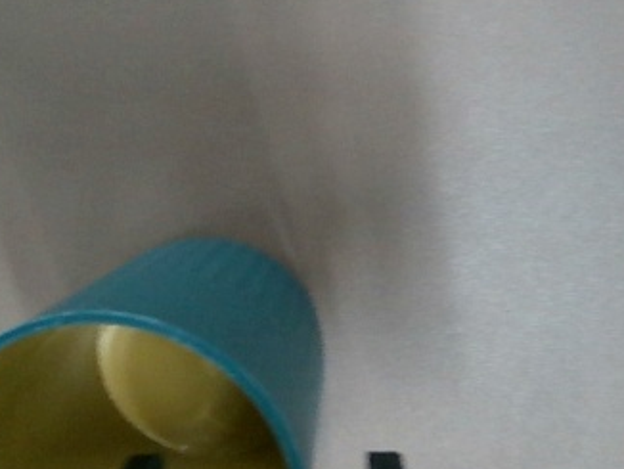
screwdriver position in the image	Not in view
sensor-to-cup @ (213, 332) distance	14.6 centimeters
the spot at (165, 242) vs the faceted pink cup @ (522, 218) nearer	No faceted pink cup in view
